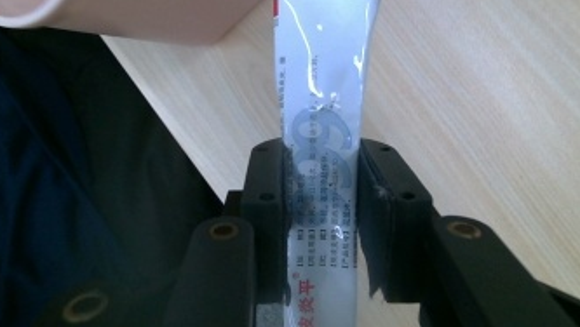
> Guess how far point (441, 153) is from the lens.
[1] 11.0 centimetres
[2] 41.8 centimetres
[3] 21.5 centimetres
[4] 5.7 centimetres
3
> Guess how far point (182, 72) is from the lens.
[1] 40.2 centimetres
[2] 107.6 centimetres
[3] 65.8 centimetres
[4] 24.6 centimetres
4
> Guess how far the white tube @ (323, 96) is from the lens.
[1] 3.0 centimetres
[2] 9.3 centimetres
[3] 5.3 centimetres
2
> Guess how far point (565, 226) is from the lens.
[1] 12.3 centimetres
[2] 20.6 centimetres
2
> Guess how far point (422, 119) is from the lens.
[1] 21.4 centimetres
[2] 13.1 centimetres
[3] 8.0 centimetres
1
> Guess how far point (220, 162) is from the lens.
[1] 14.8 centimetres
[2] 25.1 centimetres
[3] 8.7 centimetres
2
